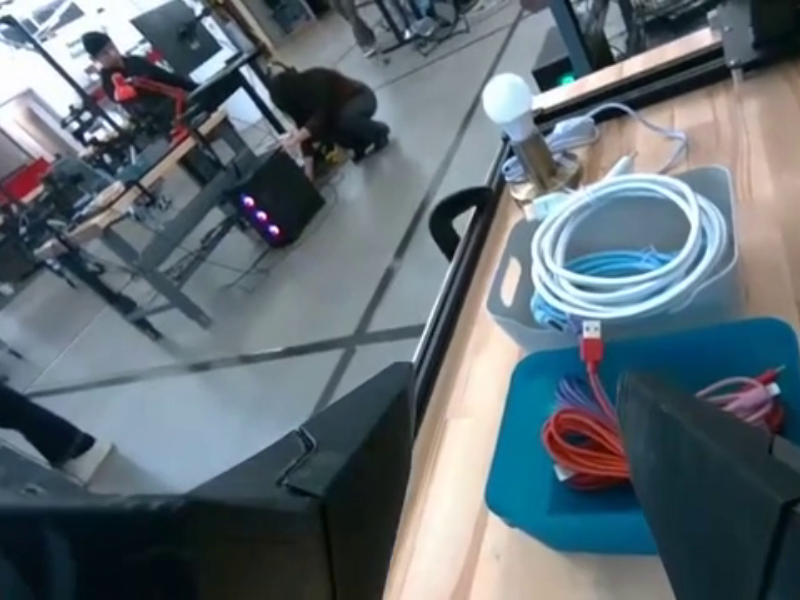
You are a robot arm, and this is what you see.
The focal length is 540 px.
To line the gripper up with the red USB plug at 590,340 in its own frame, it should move 7.0 centimetres to the right and 9.7 centimetres down.
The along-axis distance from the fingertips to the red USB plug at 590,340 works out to 25.0 centimetres.
